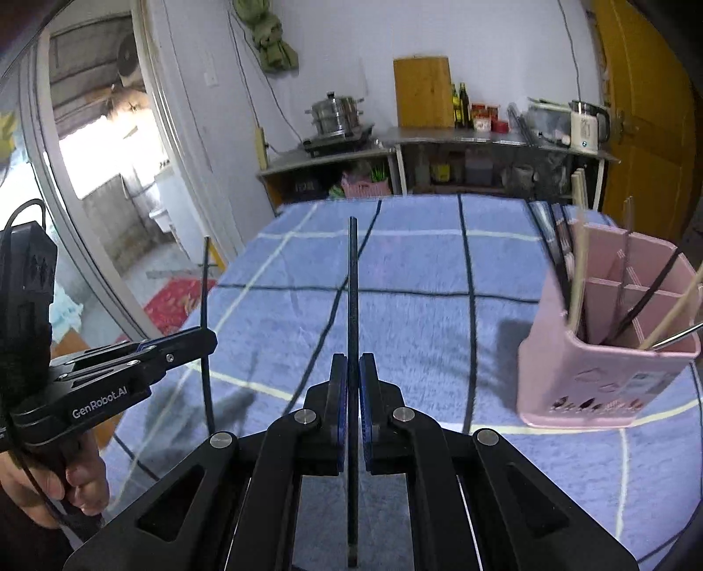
Question: closer to camera: the spot at (448, 110) or the blue checked cloth seen at (418, 316)?
(A) the spot at (448, 110) (B) the blue checked cloth seen at (418, 316)
Answer: (B) the blue checked cloth seen at (418, 316)

Question: Along the viewing direction, how far away is the spot at (180, 319)?
(A) 60.9 inches (B) 129.9 inches (C) 41.7 inches (D) 89.0 inches
Answer: (A) 60.9 inches

Question: Need the closer of the spot at (304, 320) and the spot at (125, 381) to the camera.
(A) the spot at (304, 320) (B) the spot at (125, 381)
Answer: (B) the spot at (125, 381)

Question: Estimate the distance from the camera to the spot at (422, 437).
(A) 2.7 inches (B) 1.3 inches
Answer: (A) 2.7 inches

Question: how far the spot at (304, 320) from the blue checked cloth seen at (418, 316)
(A) 5.4 inches (B) 3.1 inches
Answer: (A) 5.4 inches

Question: For my depth test, please say which of the spot at (136, 184) and the spot at (228, 272) is the farther object.
(A) the spot at (136, 184) (B) the spot at (228, 272)
Answer: (A) the spot at (136, 184)

Question: distance from the spot at (228, 272) to the spot at (136, 184)?
(A) 75.2 inches (B) 132.5 inches (C) 233.5 inches
Answer: (B) 132.5 inches

